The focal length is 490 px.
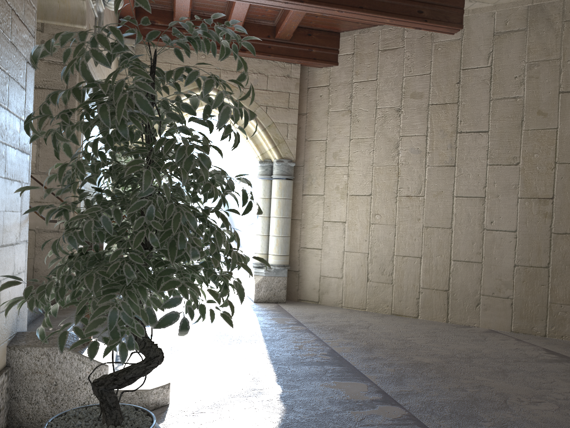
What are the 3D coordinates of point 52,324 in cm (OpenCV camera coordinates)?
(-138, 52, 292)

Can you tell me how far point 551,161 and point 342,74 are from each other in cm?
257

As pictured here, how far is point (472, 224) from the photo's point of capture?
519cm

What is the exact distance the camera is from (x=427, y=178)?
5.44 m

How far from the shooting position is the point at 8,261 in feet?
6.83

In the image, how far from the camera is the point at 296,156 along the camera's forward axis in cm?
632

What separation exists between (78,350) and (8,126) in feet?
3.26

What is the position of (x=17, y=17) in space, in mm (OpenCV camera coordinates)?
(-1112, -911, 2050)

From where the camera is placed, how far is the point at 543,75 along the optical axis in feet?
15.9

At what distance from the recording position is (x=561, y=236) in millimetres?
4760

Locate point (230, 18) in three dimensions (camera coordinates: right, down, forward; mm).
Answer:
(-592, -2360, 5322)

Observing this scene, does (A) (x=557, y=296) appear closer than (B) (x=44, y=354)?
No

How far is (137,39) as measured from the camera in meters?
1.37

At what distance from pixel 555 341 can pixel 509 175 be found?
65.7 inches

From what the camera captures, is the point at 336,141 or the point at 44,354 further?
the point at 336,141

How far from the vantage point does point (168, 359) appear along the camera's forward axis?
299cm

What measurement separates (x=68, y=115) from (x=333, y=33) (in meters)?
5.23

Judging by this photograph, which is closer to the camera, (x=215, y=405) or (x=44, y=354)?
(x=44, y=354)

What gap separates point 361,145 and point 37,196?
363cm

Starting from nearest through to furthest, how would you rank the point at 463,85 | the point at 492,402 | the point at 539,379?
1. the point at 492,402
2. the point at 539,379
3. the point at 463,85

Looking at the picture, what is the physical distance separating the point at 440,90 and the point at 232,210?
4.53 metres

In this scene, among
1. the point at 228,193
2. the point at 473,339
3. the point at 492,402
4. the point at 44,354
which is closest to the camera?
the point at 228,193

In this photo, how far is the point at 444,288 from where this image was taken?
5337 millimetres
